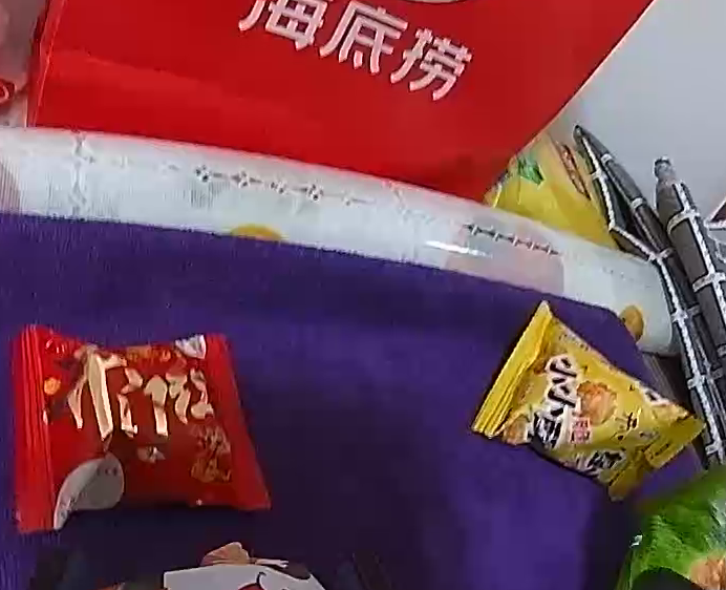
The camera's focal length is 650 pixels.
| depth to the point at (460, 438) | 24.3 centimetres. |
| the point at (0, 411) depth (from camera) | 14.5 centimetres. |
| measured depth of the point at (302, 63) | 24.2 centimetres. |
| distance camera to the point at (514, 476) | 24.6 centimetres. |
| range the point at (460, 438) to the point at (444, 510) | 3.5 centimetres. |
